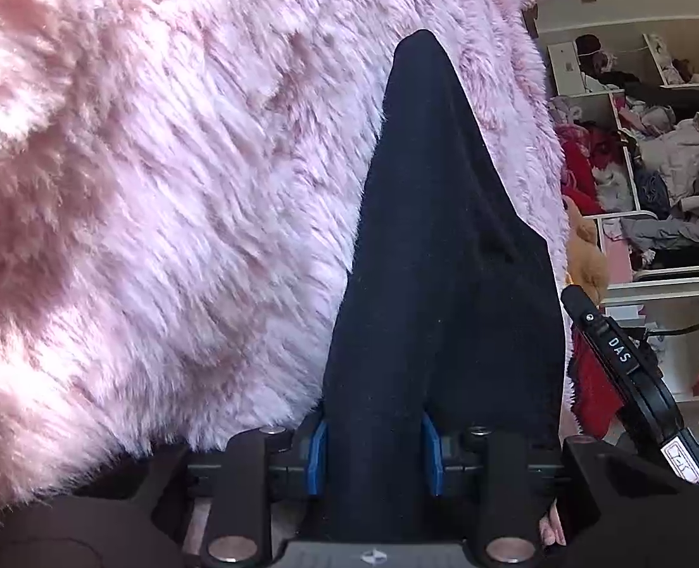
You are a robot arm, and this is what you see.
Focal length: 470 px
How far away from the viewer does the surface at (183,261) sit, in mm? 89
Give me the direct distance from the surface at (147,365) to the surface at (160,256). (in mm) 21
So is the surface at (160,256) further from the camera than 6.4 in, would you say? No
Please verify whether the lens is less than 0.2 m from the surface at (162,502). Yes
